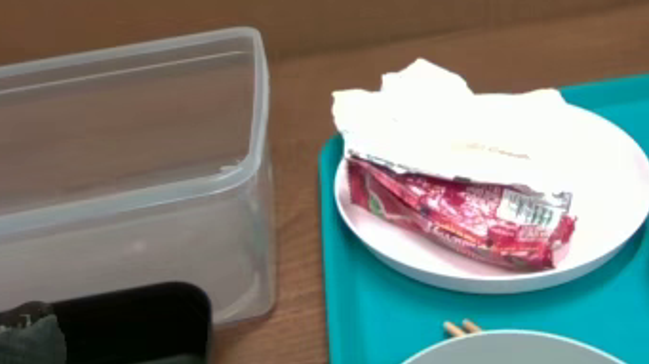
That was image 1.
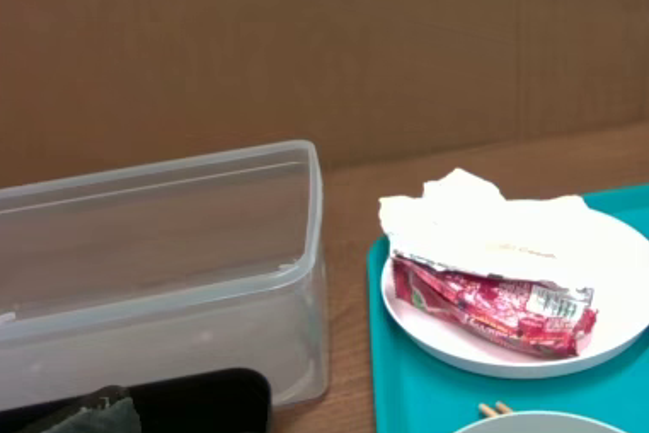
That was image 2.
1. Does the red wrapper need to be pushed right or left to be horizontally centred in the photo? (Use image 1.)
Left
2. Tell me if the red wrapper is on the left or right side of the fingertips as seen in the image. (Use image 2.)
Right
